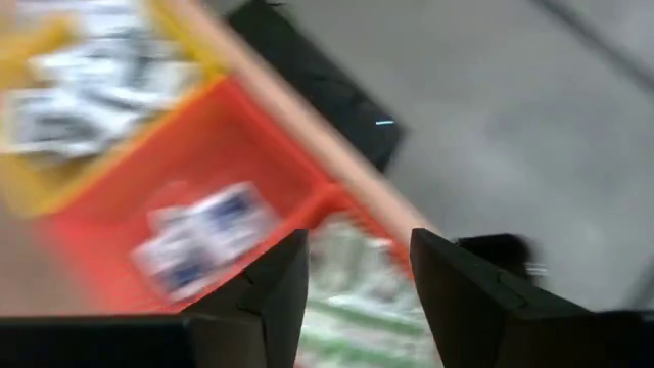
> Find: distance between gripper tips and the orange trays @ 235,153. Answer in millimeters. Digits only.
181
